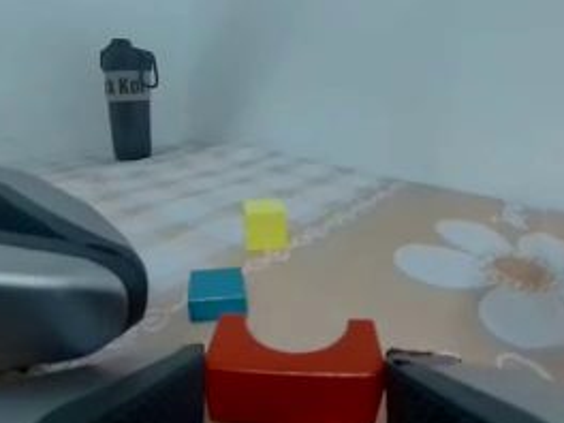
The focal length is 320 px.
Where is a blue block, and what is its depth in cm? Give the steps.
Location: (216, 293)
Edges: (188, 298), (245, 290)
Size in the image = √((245 - 188)² + (298 - 290)²) = 58 px
Real size ≈ 3.0 cm
Depth = focal length · real size / size in the image = 320 · 3.0 / 58 = 16.6 cm
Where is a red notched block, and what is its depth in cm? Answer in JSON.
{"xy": [293, 372], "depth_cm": 10.6}
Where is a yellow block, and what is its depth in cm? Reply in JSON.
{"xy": [265, 221], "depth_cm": 23.4}
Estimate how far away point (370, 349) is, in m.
0.113
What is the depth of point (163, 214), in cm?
30.4
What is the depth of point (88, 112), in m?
0.587
